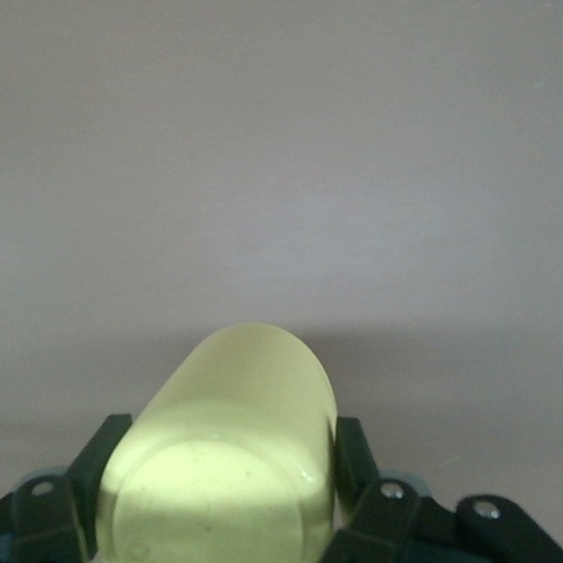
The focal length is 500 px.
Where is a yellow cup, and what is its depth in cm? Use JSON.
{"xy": [219, 477], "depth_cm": 11.8}
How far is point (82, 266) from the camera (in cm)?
33.8
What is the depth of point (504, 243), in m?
0.311
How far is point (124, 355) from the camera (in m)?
0.331
